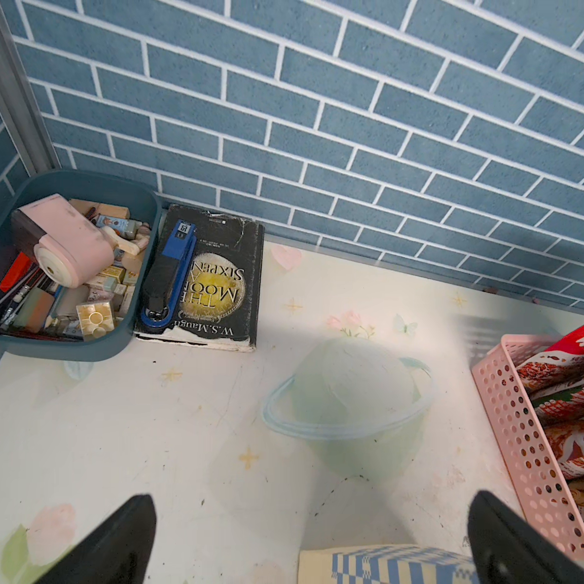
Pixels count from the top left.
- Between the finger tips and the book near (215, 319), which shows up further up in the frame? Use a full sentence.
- In the frame, the book near (215, 319) appears further up.
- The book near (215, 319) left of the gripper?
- Yes.
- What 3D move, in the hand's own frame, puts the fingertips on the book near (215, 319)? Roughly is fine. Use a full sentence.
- The fingertips will meet the book near (215, 319) after a gripper-frame move of 13 centimeters to the left, 12 centimeters down and 32 centimeters forward.
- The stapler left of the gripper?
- Yes.
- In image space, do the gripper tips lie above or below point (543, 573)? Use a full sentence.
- The gripper tips appear above point (543, 573) in the photo.
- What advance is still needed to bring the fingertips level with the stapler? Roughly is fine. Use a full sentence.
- Ignoring sideways offset, the stapler is ahead of the fingertips along the gripper's axis by 30 centimeters.
